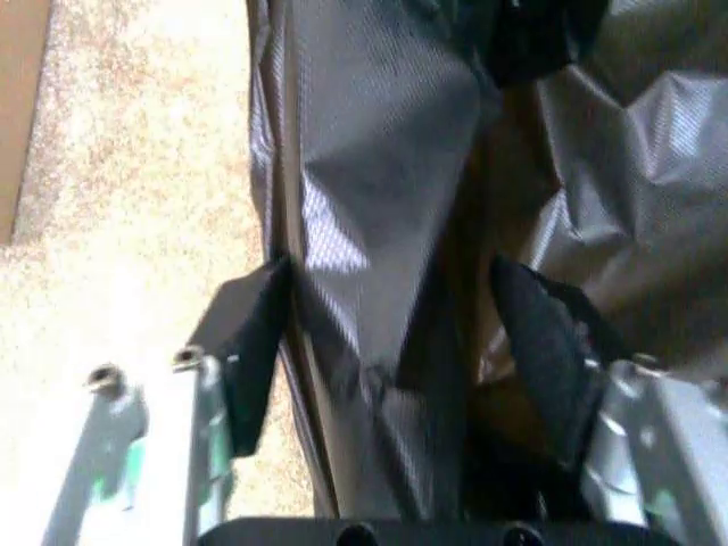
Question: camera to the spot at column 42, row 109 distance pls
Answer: Around 0.304m

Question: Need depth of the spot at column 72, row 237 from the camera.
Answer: Around 0.299m

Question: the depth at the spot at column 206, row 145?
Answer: Around 0.337m

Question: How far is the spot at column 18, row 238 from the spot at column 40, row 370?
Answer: Around 0.082m

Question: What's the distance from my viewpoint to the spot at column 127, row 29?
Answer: Around 0.329m

